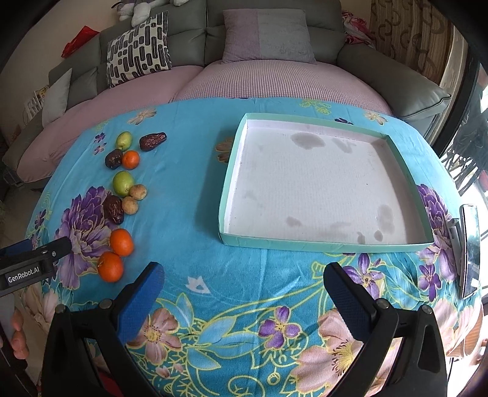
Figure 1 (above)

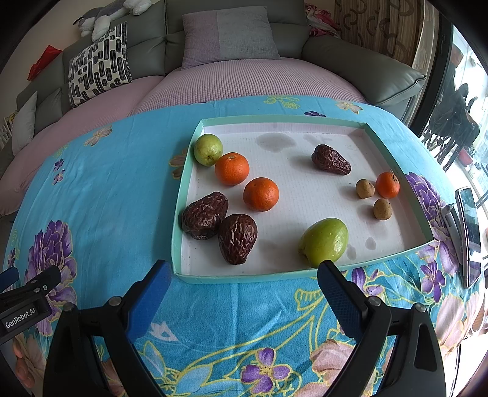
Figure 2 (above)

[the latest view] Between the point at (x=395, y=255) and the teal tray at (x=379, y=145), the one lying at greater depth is the teal tray at (x=379, y=145).
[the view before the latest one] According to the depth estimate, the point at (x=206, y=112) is 372 millimeters from the camera.
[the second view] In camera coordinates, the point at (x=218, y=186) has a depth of 221 millimeters.
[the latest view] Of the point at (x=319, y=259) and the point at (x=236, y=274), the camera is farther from the point at (x=236, y=274).
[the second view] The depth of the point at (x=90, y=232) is 190 millimeters.
